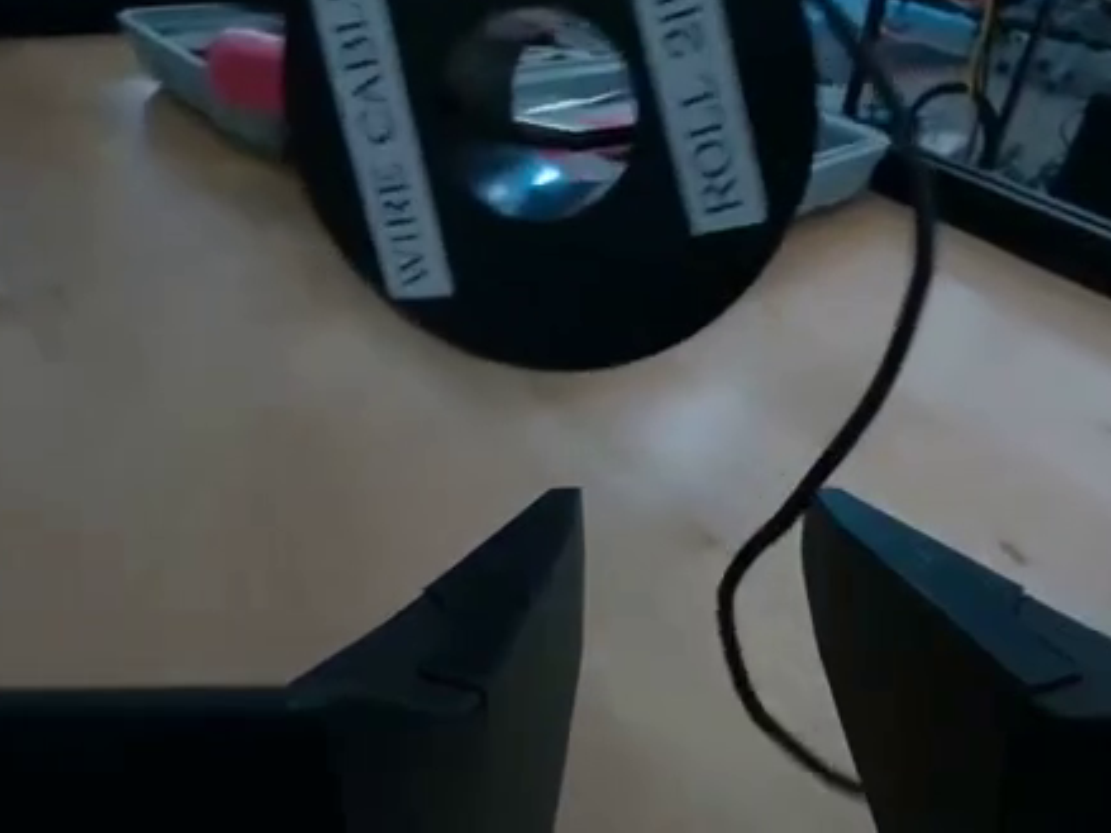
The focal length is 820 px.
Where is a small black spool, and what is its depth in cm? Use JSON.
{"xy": [578, 292], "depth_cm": 10.9}
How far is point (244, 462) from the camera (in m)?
0.169
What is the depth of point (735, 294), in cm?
10.7
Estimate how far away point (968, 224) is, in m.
0.330
